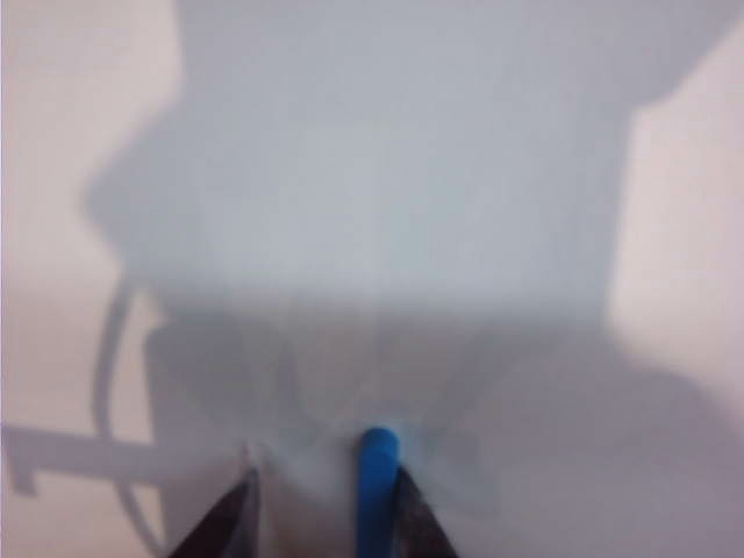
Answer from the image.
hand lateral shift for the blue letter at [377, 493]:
Right by 1cm
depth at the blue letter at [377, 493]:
9cm
